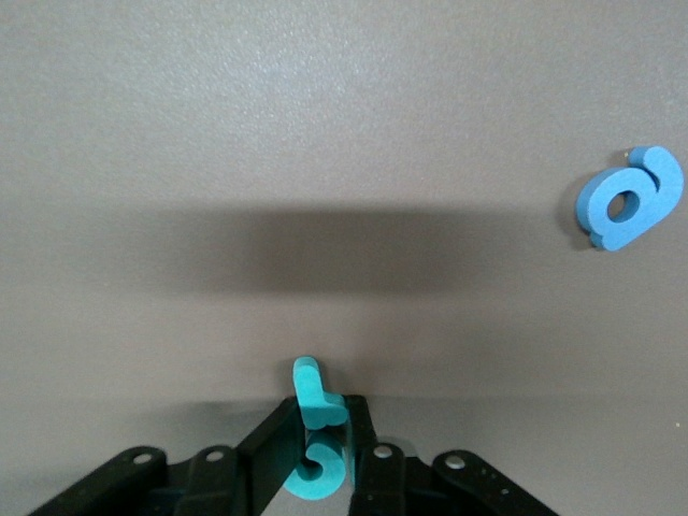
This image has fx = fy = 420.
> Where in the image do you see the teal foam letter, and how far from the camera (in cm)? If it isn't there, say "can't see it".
(315, 396), 14 centimeters
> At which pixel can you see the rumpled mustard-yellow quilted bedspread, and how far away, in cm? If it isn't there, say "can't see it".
can't see it
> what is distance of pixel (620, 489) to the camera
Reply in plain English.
I'd estimate 17 centimeters.
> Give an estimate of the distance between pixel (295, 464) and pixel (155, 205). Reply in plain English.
It's about 10 centimeters.
